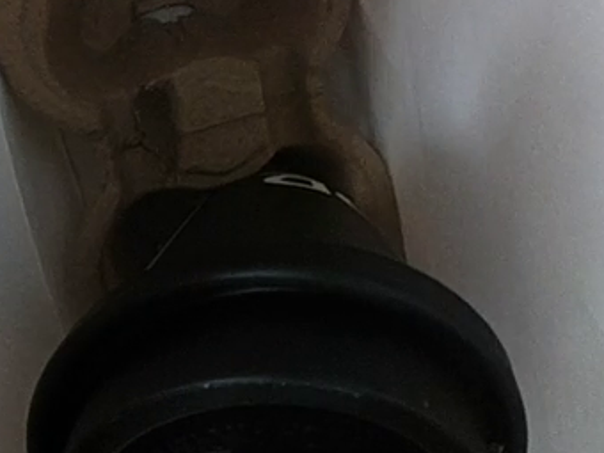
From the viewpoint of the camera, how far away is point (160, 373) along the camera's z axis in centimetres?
7.9

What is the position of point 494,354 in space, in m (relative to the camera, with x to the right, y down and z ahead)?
(0.031, 0.020, 0.092)

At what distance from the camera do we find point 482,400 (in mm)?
94

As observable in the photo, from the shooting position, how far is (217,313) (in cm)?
8.7

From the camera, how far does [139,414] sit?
76 millimetres

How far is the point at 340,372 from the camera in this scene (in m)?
0.08

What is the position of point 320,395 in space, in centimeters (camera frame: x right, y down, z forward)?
(0.2, 2.2, 7.7)

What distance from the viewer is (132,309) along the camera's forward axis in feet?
0.29

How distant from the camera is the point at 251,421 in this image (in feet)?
0.26

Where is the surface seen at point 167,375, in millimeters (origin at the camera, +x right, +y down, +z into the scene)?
(-18, 20, 78)

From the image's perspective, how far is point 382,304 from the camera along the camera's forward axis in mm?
88

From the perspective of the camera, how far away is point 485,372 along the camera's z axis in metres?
0.09
